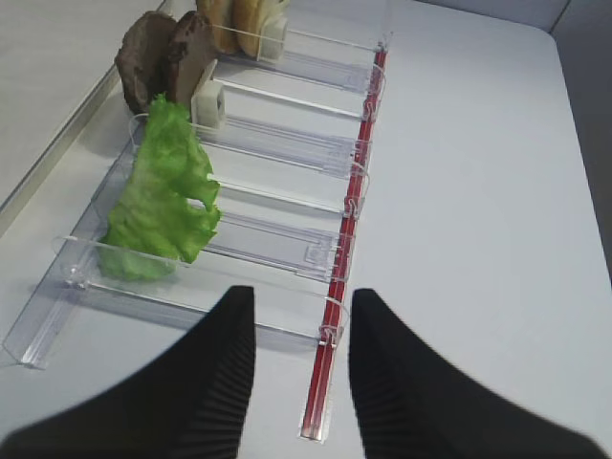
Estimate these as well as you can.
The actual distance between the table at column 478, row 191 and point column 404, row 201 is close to 69 millimeters.
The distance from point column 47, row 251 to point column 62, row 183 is 61 millimeters.
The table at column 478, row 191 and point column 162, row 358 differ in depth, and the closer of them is point column 162, row 358.
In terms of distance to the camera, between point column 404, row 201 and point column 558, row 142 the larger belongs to point column 558, row 142.
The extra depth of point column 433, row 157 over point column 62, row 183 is 65 millimeters.
